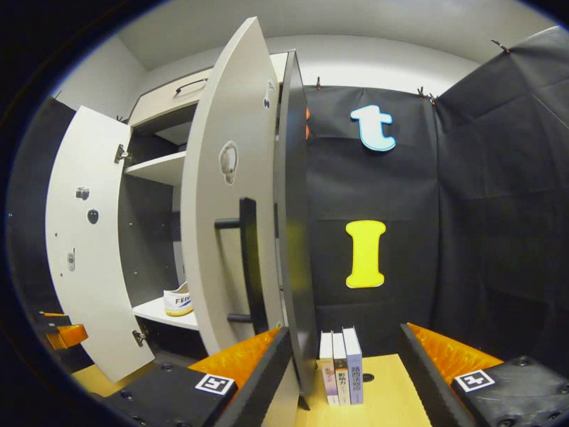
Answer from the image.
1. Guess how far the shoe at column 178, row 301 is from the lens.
The shoe at column 178, row 301 sits about 50 centimeters away.
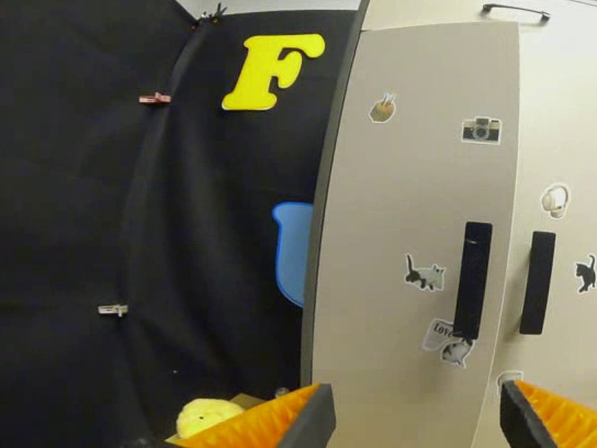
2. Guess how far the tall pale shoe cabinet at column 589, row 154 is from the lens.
The tall pale shoe cabinet at column 589, row 154 sits about 32 centimeters away.
